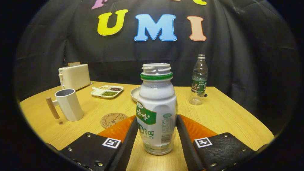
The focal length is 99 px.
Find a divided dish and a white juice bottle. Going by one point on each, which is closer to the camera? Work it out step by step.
Divided dish: pixel (107, 91), depth ≈ 45.4 cm
White juice bottle: pixel (156, 110), depth ≈ 10.2 cm
Comparison: 10.2 < 45.4
Closer to the camera: white juice bottle
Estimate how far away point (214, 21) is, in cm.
66.7
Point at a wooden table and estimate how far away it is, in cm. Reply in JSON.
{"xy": [228, 115], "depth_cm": 25.3}
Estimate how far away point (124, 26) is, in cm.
71.3
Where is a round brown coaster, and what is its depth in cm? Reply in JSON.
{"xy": [113, 119], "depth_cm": 23.9}
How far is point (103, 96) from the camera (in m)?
0.40
